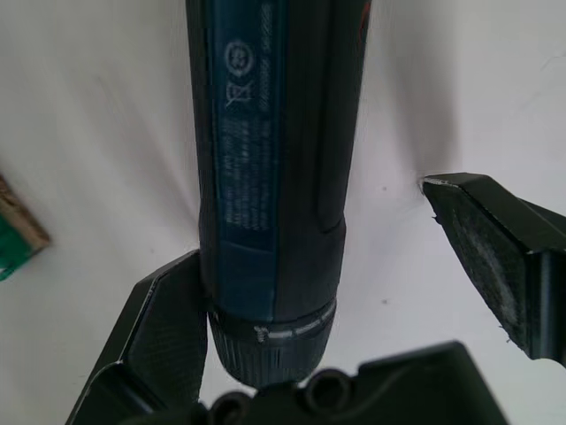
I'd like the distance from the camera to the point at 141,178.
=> About 4.2 inches
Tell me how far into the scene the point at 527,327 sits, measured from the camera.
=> About 2.5 inches
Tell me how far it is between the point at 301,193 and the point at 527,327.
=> About 1.9 inches
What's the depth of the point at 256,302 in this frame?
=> About 3.1 inches
